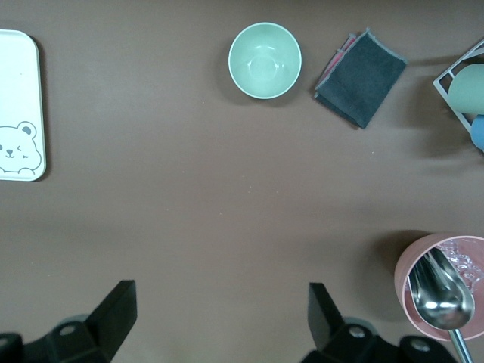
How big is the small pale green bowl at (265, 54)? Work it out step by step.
Real size: about 12.0 cm
Edge pixels: (265, 23), (265, 98)
Size in the image = 98 - 23 = 75 px
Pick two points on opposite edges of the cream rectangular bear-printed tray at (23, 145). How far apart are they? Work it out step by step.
Real size: about 26.7 cm
Edge pixels: (23, 32), (23, 180)
Size in the image = 180 - 32 = 148 px
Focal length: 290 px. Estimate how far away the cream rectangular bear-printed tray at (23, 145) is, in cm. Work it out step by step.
Distance = focal length * real size / size in the image = 290 * 26.7 / 148 = 52.3 cm
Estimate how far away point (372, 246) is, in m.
0.592
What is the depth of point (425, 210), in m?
0.581
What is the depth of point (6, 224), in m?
0.578
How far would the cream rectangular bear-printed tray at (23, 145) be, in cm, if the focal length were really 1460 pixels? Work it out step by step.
Distance = focal length * real size / size in the image = 1460 * 26.7 / 148 = 263.4 cm
